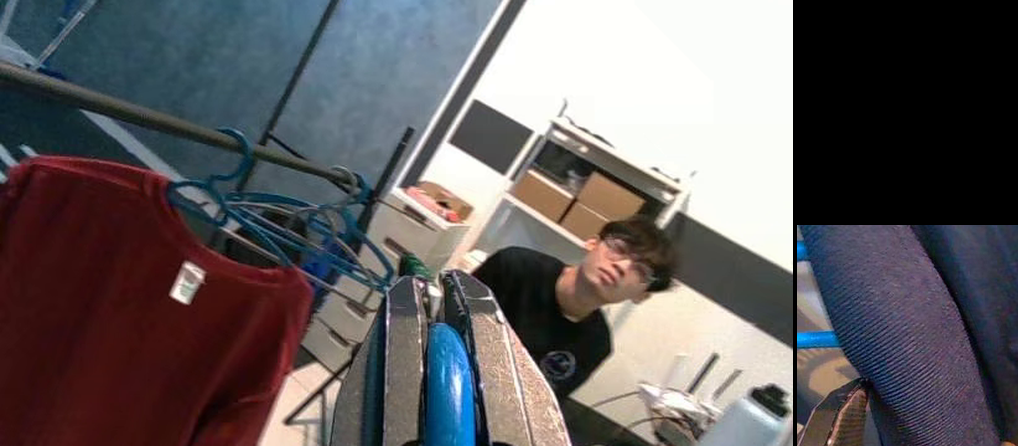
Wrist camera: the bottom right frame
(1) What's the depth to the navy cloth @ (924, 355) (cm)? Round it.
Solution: around 10 cm
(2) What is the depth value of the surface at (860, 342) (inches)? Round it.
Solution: around 4 in
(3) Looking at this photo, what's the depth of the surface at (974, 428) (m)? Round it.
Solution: around 0.11 m
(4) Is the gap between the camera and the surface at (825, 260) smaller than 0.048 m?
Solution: no
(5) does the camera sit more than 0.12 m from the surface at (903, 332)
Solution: no
